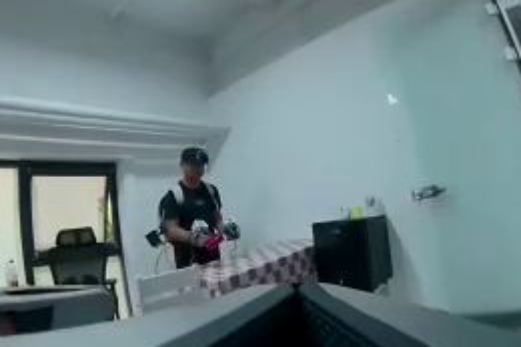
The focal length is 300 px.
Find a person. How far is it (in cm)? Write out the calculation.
Location: (189, 211)
Edge pixels: (159, 222), (220, 196)
Size in the image = √((220 − 159)² + (222 − 196)²) = 66 px
Real size ≈ 51.4 cm
Distance = focal length × real size ÷ size in the image = 300 × 51.4 ÷ 66 = 233.6 cm
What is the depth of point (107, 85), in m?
2.741
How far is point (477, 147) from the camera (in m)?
1.819
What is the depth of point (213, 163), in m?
3.492
